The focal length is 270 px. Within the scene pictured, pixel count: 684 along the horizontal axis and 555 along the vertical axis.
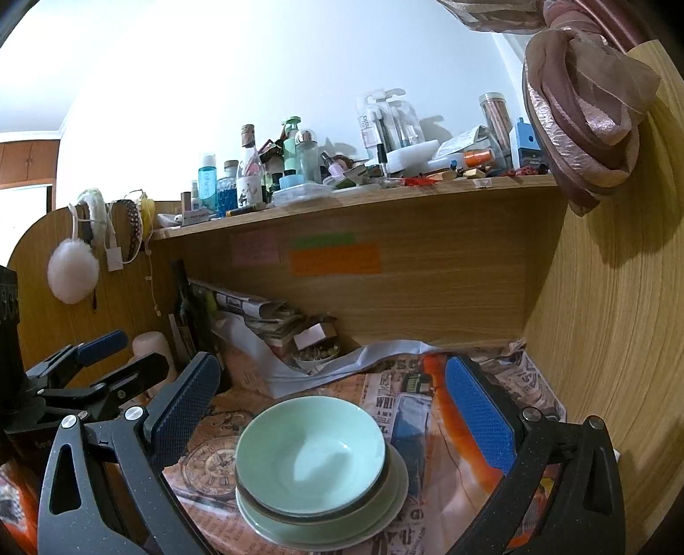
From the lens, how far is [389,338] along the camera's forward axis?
0.584 meters

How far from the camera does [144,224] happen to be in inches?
17.33

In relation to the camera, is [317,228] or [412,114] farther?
[317,228]

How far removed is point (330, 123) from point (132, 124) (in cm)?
93.0

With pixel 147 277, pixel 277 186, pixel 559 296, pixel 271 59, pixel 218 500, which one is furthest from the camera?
pixel 271 59

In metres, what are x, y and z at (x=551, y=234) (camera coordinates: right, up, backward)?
(0.327, 0.067, -0.323)

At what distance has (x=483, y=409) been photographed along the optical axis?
7.5 centimetres

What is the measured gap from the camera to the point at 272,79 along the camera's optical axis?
55.1cm

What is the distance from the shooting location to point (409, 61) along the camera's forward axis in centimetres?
45.2

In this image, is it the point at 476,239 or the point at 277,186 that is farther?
the point at 476,239

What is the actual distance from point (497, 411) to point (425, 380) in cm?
45.1

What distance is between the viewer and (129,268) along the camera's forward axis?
17.28 inches

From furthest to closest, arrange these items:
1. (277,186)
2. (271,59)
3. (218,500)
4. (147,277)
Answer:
(271,59) → (147,277) → (277,186) → (218,500)

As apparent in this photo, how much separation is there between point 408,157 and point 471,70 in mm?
362

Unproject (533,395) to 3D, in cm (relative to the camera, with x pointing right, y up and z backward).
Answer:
(33.2, -20.1, -34.7)

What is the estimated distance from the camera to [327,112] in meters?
0.536

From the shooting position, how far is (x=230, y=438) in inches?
13.49

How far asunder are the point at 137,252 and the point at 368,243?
48.0 cm

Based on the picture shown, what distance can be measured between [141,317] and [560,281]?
0.779m

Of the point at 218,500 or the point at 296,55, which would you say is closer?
the point at 218,500

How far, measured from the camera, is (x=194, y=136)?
0.654 meters

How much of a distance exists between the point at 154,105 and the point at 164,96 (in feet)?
0.238

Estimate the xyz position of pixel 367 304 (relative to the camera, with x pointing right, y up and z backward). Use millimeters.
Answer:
(56, -59, -586)
